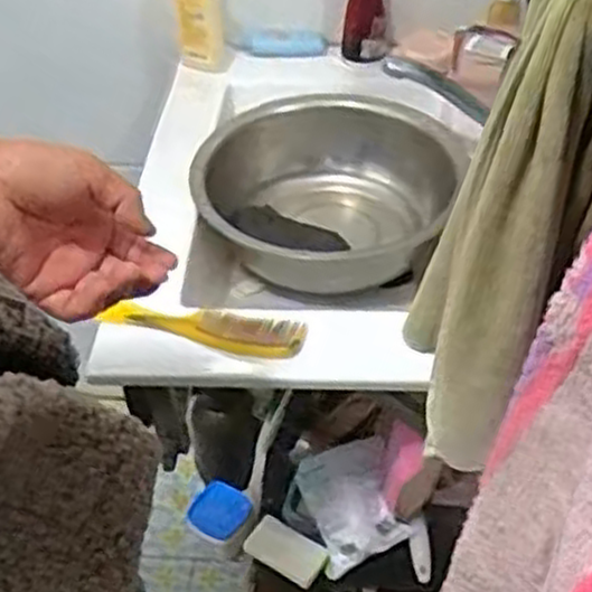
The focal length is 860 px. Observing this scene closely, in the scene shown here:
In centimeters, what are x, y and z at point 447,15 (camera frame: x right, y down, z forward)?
(19.1, -34.9, 110.3)

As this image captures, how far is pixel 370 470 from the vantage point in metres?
1.037

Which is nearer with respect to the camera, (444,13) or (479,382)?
(479,382)

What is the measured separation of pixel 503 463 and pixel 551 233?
147 millimetres

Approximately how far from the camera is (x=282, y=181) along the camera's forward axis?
1.059 metres

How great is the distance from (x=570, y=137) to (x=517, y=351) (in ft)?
0.427

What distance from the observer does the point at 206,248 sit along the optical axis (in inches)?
40.17

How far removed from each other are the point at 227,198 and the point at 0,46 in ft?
1.431

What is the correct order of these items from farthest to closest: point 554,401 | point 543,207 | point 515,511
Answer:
point 543,207, point 515,511, point 554,401

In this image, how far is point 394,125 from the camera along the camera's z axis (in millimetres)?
1028

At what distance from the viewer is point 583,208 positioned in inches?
17.82

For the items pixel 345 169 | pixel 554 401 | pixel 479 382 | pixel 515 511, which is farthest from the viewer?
pixel 345 169

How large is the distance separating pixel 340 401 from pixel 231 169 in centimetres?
33.4

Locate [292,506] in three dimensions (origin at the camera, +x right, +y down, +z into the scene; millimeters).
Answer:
(-3, 256, 1030)

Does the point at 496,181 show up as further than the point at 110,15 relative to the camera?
No

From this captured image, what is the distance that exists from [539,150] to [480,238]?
6.7 cm

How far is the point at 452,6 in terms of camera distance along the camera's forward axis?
1094 millimetres

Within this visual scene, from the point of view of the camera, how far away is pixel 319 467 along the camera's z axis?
102.5cm

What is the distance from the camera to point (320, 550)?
1013 millimetres

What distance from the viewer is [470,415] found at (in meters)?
0.524

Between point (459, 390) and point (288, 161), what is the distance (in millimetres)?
589

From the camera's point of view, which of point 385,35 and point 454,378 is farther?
point 385,35

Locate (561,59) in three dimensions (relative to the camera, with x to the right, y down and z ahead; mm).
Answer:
(118, -104, 387)
